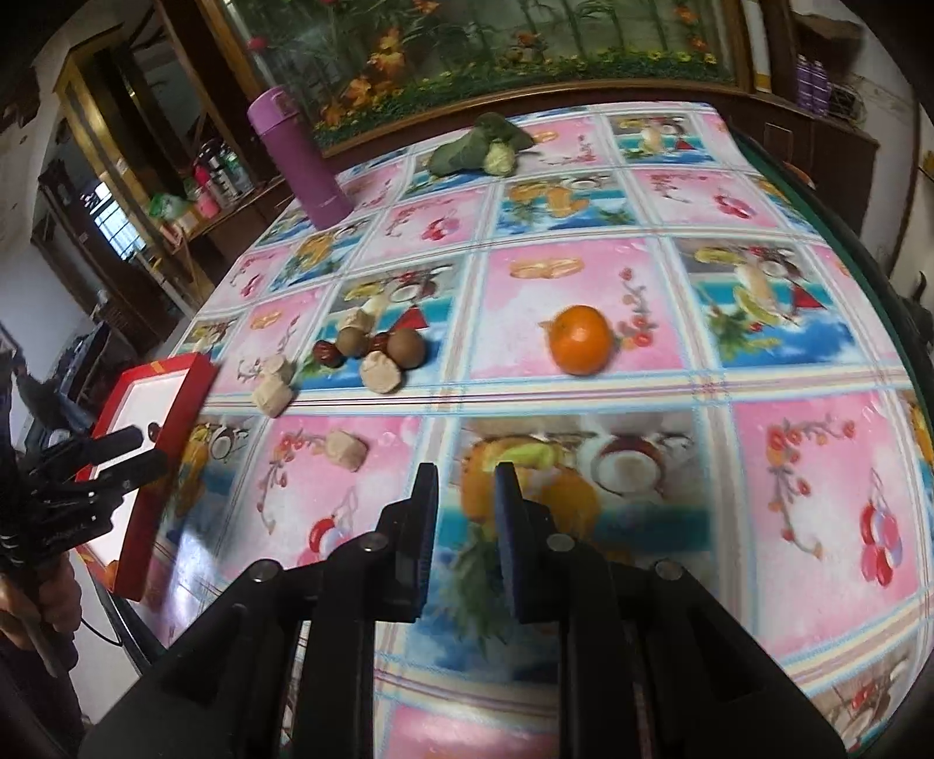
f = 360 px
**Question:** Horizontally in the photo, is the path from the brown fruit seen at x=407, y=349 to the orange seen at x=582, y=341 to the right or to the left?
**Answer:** right

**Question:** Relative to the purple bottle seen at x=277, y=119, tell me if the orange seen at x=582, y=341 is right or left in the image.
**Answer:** right

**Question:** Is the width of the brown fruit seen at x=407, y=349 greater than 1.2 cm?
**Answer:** yes

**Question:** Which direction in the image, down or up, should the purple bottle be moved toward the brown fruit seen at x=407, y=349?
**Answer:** down

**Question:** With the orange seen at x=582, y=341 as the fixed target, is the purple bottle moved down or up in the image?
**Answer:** down

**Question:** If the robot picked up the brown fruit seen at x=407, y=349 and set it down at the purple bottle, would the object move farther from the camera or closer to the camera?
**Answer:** farther

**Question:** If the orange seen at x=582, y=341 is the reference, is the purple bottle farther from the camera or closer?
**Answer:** farther

